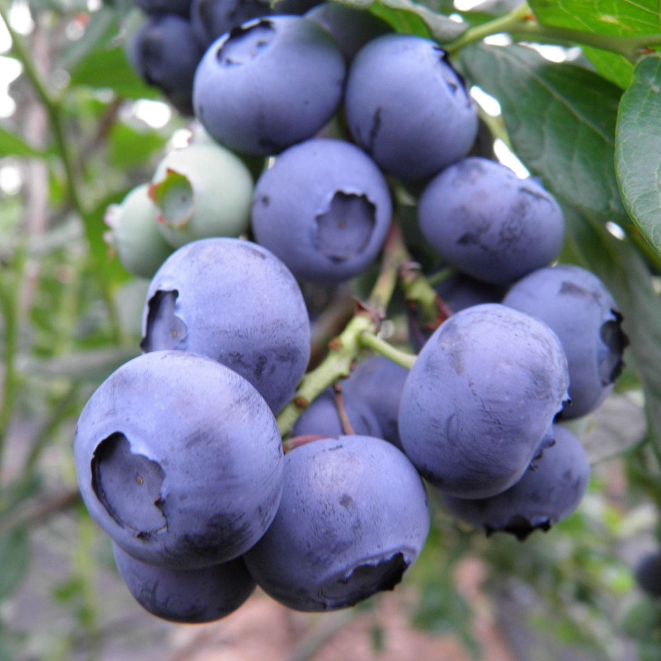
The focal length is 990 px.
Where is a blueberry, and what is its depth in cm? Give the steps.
Pixel: (179, 460)
Edge pixels: (123, 365), (234, 557)
Size in pixels = √((234 − 123)² + (557 − 365)²) = 222 px
True size ≈ 1.8 cm
Distance = focal length × true size / size in pixels = 990 × 1.8 / 222 = 8.0 cm
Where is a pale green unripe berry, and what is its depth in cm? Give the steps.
Pixel: (201, 193)
Edge pixels: (157, 213), (248, 172)
Size in pixels = √((248 − 157)² + (213 − 172)²) = 100 px
True size ≈ 1.1 cm
Distance = focal length × true size / size in pixels = 990 × 1.1 / 100 = 10.9 cm
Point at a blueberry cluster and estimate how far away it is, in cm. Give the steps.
Pixel: (255, 324)
Edge pixels: (311, 611), (347, 9)
Size in pixels = √((347 − 311)² + (611 − 9)²) = 603 px
True size ≈ 5.6 cm
Distance = focal length × true size / size in pixels = 990 × 5.6 / 603 = 9.2 cm
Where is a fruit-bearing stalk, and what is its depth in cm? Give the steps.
Pixel: (365, 328)
Edge pixels: (283, 437), (412, 263)
Size in pixels = √((412 − 283)² + (437 − 263)²) = 217 px
True size ≈ 2.1 cm
Distance = focal length × true size / size in pixels = 990 × 2.1 / 217 = 9.6 cm
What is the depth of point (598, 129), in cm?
10.8
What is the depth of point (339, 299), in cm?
11.6
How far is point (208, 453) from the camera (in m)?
0.078
